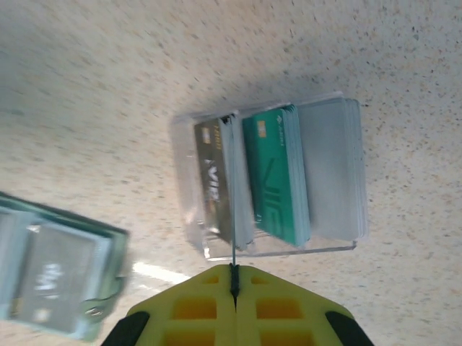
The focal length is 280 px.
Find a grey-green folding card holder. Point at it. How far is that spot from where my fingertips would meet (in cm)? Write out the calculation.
Where the fingertips would meet: pixel (236, 280), depth ≈ 9.3 cm
Grey-green folding card holder: pixel (63, 257), depth ≈ 22.6 cm
Ahead = object depth − fingertip depth = 22.6 − 9.3 = 13.3 cm
Right of the fingertips ≈ -13.7 cm
Down from the fingertips ≈ 3.1 cm
Distance = √(ahead² + right² + down²) = √(13.3² + (-13.7)² + 3.1²) = 19.3 cm
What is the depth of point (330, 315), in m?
0.061
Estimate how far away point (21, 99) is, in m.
0.219
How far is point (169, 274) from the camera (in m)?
0.245
